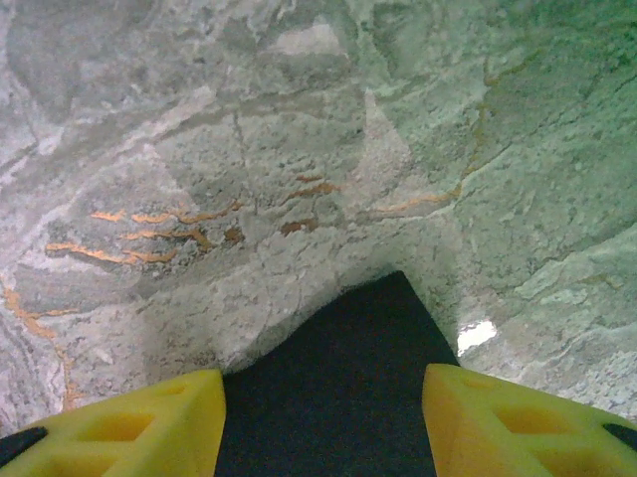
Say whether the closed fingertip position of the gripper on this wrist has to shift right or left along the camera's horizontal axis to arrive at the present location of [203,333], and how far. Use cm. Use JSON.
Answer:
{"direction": "left", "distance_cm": 2.8}

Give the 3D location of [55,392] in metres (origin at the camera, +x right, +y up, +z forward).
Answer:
(-0.063, -0.036, 0.091)

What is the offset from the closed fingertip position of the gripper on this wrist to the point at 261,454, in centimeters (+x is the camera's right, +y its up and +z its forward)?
(-1.6, -2.0, 0.6)

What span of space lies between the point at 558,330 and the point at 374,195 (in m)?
0.06

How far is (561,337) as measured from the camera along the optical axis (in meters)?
0.10

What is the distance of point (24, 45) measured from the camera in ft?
0.23

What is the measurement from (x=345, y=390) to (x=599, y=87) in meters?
0.09

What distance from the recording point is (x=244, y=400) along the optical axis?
9.4 centimetres

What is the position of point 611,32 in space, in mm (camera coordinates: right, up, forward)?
(58, 41, 77)

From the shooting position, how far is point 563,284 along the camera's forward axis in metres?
0.09

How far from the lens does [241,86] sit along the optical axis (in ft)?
0.24

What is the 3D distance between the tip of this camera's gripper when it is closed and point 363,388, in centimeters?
1.0

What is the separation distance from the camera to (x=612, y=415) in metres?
0.07

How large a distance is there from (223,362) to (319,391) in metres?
0.02

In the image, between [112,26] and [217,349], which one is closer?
[112,26]

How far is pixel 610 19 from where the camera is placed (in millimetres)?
76

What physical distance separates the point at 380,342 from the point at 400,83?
0.06 metres

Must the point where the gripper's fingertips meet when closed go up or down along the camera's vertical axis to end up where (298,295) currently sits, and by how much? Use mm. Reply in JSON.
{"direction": "up", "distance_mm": 23}

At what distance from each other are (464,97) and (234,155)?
4.8 centimetres

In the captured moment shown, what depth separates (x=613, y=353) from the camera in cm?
10.0

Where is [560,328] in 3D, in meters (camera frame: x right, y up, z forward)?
(0.060, -0.022, 0.097)

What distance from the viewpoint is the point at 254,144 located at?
0.08 metres

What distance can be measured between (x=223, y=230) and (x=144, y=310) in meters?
0.03
